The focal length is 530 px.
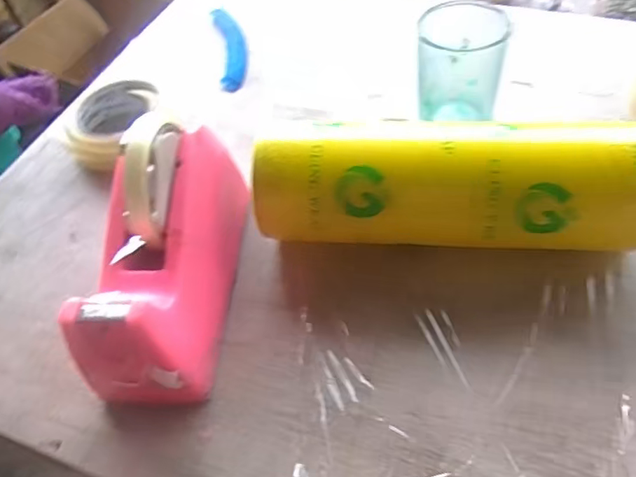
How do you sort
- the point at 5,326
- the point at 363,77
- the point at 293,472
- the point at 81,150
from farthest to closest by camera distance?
the point at 363,77 → the point at 81,150 → the point at 5,326 → the point at 293,472

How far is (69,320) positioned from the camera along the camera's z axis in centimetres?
29.8

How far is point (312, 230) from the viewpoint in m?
0.364

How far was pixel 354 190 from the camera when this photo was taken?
1.149ft

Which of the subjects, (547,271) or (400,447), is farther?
(547,271)

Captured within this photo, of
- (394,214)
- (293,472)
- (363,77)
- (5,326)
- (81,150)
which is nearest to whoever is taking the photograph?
(293,472)

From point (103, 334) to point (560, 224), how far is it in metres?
0.282

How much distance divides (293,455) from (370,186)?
0.574 feet

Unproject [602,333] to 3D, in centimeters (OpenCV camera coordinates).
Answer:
(18.6, 6.3, 34.2)

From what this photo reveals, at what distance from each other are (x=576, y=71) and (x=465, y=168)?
9.42 inches

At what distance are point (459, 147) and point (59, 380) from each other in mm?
314

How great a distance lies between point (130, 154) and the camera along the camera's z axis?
0.327 m

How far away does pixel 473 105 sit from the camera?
46.6 cm

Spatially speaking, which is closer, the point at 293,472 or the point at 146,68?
the point at 293,472

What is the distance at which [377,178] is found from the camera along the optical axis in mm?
348

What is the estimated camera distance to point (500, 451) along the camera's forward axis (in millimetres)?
312

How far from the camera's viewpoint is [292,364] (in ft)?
1.179

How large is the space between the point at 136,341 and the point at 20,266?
0.193 metres

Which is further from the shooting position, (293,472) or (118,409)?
(118,409)

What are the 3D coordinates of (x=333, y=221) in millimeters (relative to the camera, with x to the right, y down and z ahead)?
(11, -12, 361)

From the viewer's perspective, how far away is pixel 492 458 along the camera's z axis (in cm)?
31.1

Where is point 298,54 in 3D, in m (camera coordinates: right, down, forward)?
(-0.022, -0.206, 0.595)

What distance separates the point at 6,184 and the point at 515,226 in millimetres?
442
